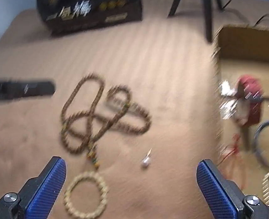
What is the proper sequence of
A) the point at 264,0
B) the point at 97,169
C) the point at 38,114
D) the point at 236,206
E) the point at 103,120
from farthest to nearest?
the point at 264,0, the point at 38,114, the point at 103,120, the point at 97,169, the point at 236,206

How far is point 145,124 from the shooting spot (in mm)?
253

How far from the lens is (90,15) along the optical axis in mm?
379

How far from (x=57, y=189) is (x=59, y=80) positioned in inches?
10.85

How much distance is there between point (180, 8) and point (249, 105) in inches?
12.54

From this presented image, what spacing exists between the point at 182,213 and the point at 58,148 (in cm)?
18.6

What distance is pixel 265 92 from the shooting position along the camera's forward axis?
0.231m

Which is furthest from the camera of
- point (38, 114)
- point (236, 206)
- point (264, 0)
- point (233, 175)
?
point (264, 0)

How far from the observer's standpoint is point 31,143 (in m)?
0.273

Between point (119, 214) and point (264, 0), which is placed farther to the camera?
point (264, 0)

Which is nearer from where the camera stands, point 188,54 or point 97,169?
point 97,169

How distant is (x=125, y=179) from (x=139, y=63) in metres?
0.189

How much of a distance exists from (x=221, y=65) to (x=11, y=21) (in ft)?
2.355

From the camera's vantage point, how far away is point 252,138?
205 mm

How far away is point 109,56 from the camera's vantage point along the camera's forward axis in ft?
1.131

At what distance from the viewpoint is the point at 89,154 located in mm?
244

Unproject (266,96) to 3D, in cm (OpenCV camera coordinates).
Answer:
(19.0, -1.8, 22.9)

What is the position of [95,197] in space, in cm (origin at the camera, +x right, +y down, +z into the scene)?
(-4.6, 10.6, 21.2)

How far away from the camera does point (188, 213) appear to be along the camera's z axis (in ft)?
0.600

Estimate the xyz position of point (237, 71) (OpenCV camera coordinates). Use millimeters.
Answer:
(159, -58, 263)

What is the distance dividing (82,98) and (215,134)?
20.6 cm

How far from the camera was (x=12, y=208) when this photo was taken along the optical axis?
62 mm
